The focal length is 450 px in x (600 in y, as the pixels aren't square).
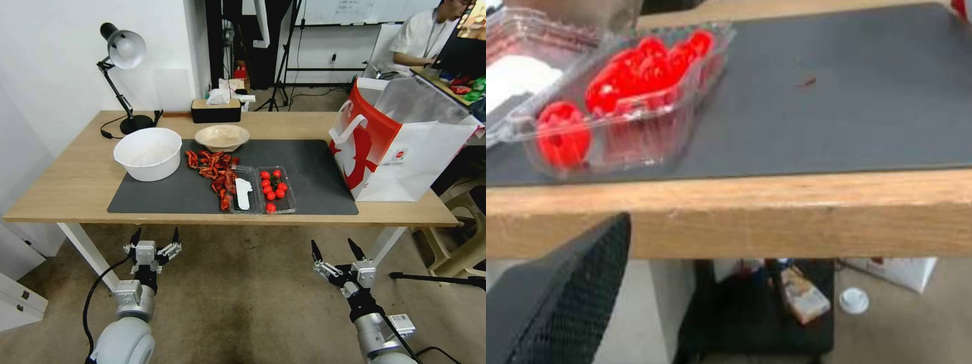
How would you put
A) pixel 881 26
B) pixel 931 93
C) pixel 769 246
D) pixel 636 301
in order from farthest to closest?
pixel 636 301 > pixel 881 26 > pixel 931 93 > pixel 769 246

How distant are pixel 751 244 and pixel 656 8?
2.018ft

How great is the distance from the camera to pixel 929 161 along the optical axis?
21.1cm

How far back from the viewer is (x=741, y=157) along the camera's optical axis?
248mm

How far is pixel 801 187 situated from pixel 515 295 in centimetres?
14.1

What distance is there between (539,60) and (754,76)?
180 millimetres

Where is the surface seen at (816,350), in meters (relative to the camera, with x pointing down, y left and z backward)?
(0.329, -0.230, -1.120)

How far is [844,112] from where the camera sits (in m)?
0.28

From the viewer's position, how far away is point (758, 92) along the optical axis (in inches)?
13.23

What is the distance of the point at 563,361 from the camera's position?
9.9 cm

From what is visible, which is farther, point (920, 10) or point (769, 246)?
point (920, 10)

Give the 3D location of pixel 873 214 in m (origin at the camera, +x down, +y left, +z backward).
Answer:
(0.011, -0.065, -0.192)

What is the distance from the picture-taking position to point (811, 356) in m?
1.19

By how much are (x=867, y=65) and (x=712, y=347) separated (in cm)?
95.5

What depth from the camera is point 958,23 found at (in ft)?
1.40

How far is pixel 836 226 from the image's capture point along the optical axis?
199 millimetres

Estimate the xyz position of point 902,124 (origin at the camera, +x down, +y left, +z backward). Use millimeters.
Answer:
(-25, -102, -250)

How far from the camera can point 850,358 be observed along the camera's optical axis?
3.809 feet

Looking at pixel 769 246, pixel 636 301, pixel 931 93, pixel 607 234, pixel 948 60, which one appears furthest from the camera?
pixel 636 301

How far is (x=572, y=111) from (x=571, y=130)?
1.1 cm

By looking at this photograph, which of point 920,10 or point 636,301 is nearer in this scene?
point 920,10

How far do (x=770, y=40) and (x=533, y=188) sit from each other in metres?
0.29

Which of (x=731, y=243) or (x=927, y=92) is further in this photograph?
(x=927, y=92)
